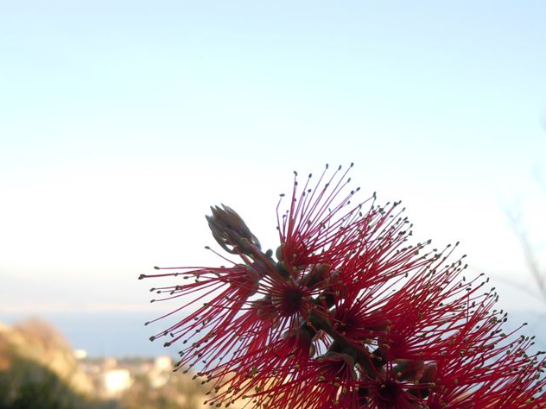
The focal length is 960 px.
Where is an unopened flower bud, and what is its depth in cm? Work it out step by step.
Pixel: (231, 230)
Endpoints: (211, 206), (252, 252)
Size in pixels = sqrt((252 - 211)^2 + (252 - 206)^2) = 62 px
Actual size: about 1.6 cm
Depth = focal length * actual size / size in pixels = 960 * 1.6 / 62 = 24.8 cm
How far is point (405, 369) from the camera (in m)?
0.24
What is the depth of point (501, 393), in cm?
24.8
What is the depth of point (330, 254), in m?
0.25
